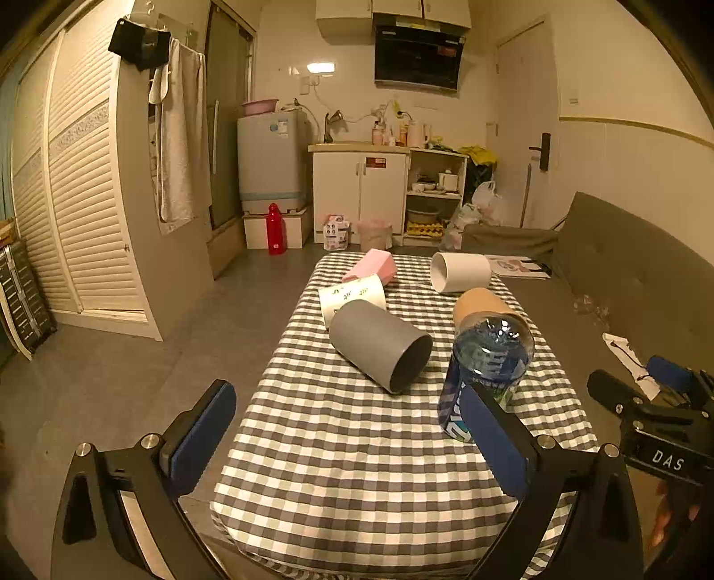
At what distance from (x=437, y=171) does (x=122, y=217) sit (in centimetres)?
219.6

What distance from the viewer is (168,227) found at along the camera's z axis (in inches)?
41.80

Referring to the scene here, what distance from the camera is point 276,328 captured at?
121.4 centimetres

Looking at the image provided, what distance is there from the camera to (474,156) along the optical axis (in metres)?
1.801

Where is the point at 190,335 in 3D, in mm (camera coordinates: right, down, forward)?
(-732, 141, 1135)

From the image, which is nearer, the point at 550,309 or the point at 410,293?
the point at 410,293

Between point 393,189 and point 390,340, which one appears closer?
point 390,340

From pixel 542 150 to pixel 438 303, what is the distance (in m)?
1.605

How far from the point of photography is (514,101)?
4.448 feet

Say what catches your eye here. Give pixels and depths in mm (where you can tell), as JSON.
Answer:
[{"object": "washing machine", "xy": [270, 161], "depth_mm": 1727}, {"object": "grey cup", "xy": [379, 348], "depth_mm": 257}, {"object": "white cabinet", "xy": [362, 196], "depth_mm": 1951}, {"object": "checked table", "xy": [357, 469], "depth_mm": 201}, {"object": "pink cup", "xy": [373, 268]}, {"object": "blue clear bottle", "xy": [484, 370]}]

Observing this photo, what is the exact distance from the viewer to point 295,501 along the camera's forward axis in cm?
17.2

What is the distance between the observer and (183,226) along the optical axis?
3.960 ft

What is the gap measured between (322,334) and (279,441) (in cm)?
16.7

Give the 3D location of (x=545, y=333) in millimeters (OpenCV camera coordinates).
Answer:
(615, 88, 685)

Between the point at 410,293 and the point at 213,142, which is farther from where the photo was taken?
the point at 213,142

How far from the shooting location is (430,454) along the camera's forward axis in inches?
8.30

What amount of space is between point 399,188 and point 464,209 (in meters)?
0.554

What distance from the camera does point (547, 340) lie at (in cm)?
66.0
